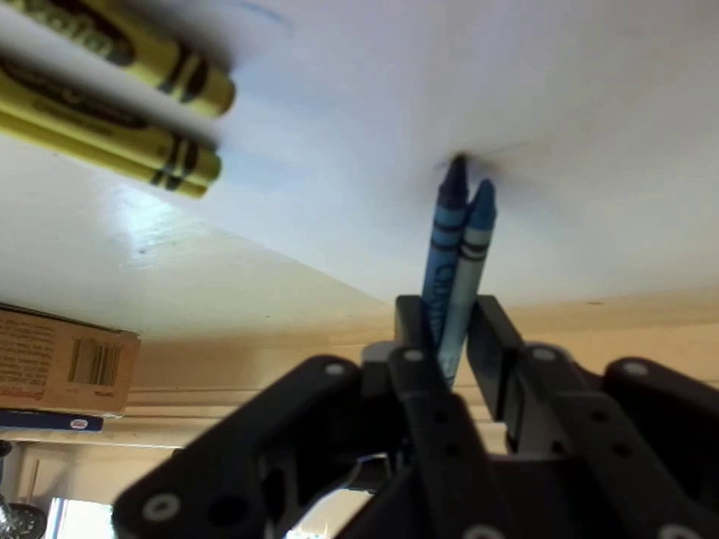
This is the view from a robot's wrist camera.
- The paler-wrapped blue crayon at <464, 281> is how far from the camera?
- The paler-wrapped blue crayon at <464, 281> sits about 14.7 centimeters away.
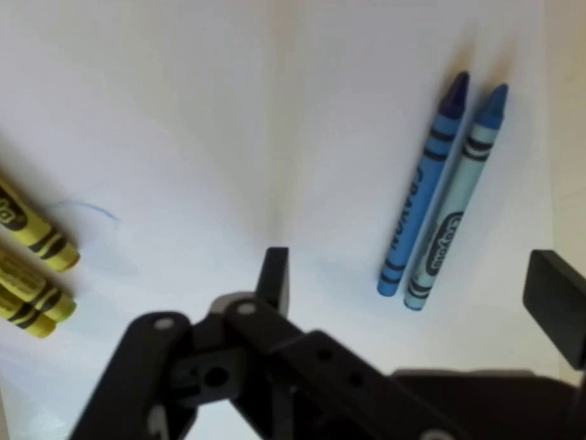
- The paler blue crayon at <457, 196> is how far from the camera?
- The paler blue crayon at <457, 196> sits about 15.5 centimeters away.
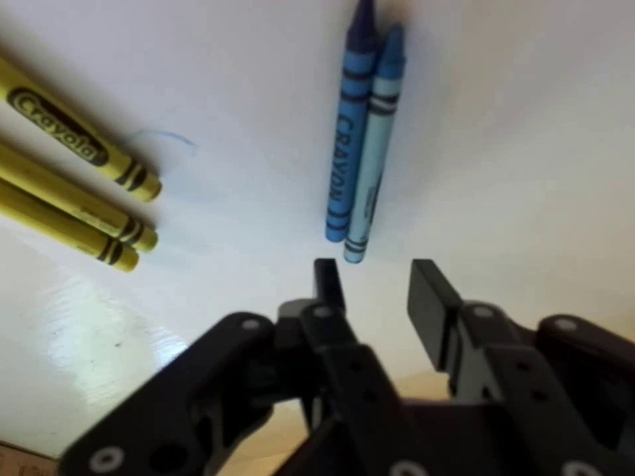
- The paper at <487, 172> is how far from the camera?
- The paper at <487, 172> sits about 16.8 centimeters away.
